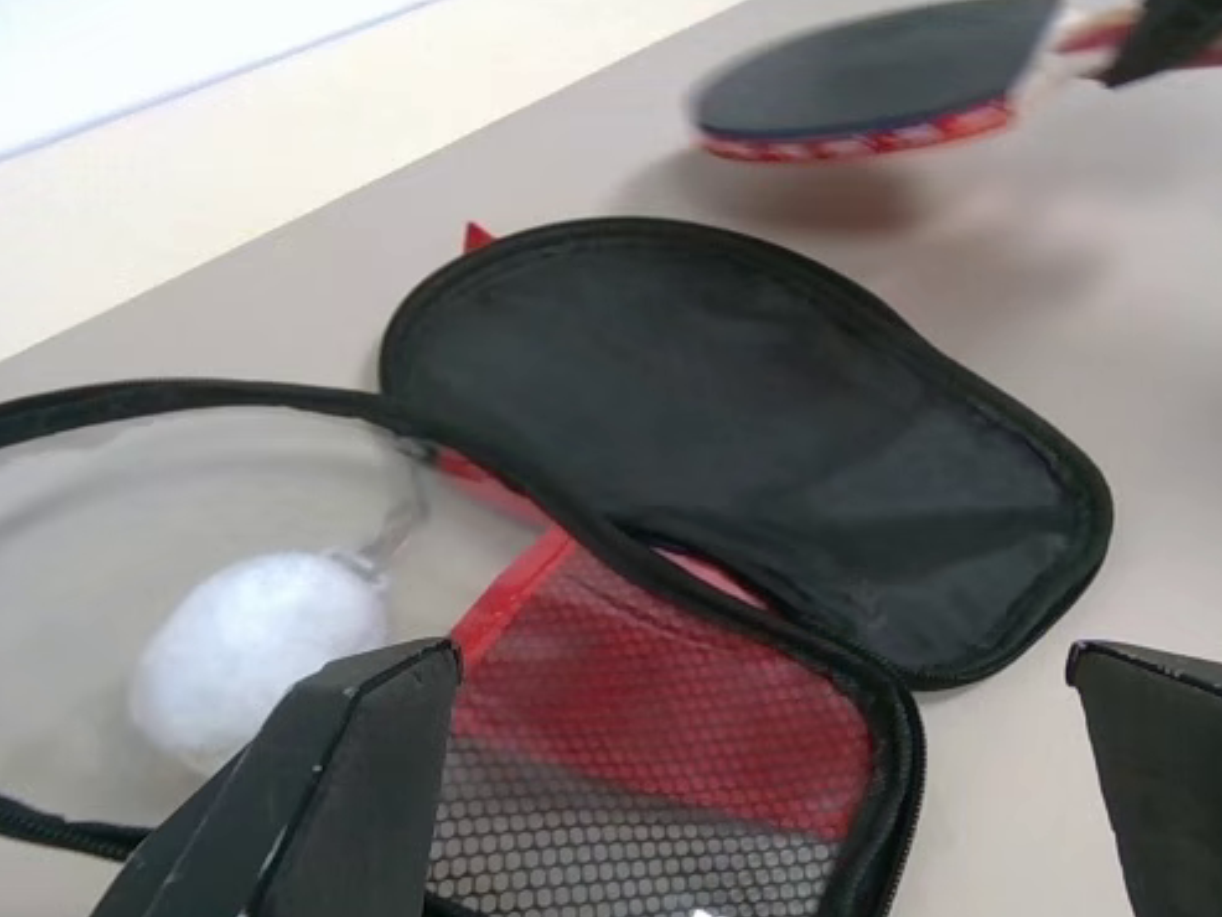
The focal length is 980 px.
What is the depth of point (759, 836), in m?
0.198
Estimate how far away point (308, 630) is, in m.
0.207
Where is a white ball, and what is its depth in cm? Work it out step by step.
Location: (261, 623)
Edges: (139, 728), (353, 568)
Span in pixels = sqrt((353 - 139)^2 + (728 - 568)^2) = 267 px
Actual span: about 5.5 cm
Distance = focal length * actual span / span in pixels = 980 * 5.5 / 267 = 20.2 cm
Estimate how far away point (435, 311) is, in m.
0.361
